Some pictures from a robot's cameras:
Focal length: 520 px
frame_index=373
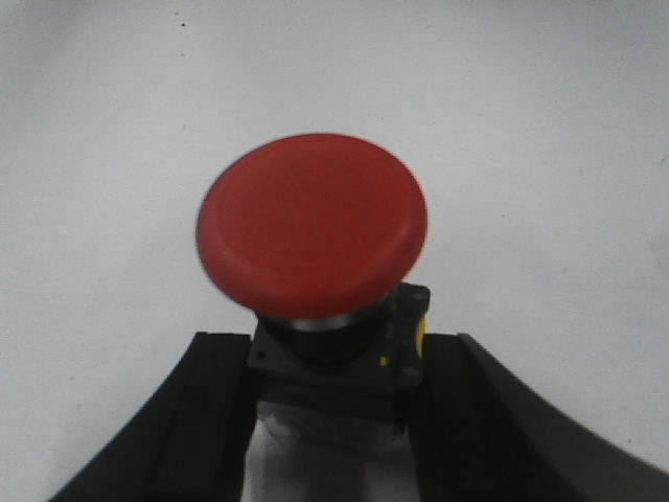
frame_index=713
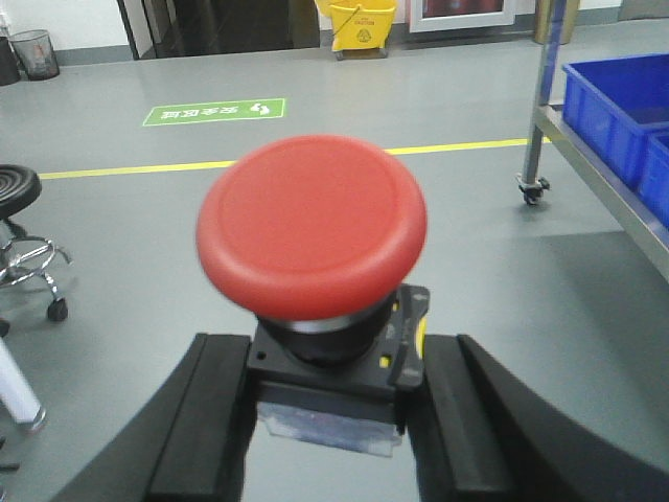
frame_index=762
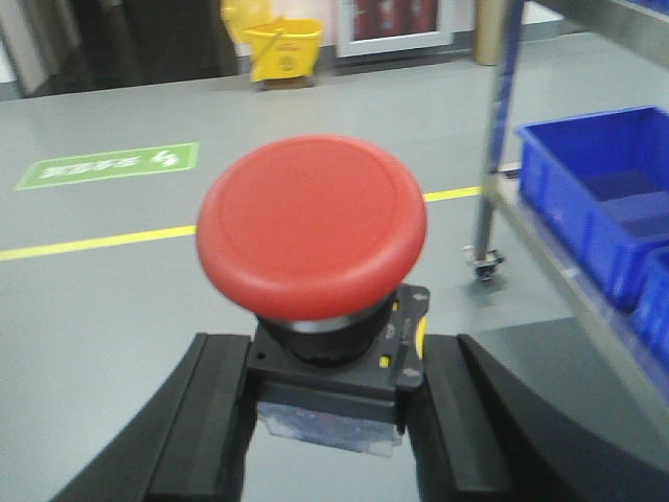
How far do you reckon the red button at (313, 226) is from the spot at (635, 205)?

Looks like 1.288 m.

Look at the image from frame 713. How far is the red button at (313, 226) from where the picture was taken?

It's about 0.088 m away.

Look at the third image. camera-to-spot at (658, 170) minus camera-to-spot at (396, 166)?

by 1.117 m

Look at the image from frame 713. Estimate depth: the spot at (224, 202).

0.092 m, roughly.

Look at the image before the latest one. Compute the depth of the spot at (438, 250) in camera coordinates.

It's roughly 1.777 m from the lens.

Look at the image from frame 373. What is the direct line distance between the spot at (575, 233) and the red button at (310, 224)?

About 0.129 m, straight-line.

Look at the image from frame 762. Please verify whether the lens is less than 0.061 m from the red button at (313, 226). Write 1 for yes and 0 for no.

0

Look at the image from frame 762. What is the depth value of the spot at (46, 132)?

2.846 m, roughly.

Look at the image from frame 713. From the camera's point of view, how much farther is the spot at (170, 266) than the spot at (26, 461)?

Approximately 0.564 m.

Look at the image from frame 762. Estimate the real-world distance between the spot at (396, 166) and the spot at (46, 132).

That's roughly 3.200 m.

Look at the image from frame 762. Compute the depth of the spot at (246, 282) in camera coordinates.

The spot at (246, 282) sits about 0.088 m away.

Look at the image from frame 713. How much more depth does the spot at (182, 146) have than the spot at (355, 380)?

About 2.489 m.

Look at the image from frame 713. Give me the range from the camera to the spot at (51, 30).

That's 3.716 m.

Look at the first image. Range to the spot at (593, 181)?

The spot at (593, 181) sits about 0.193 m away.

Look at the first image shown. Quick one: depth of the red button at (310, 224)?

It's about 0.081 m away.

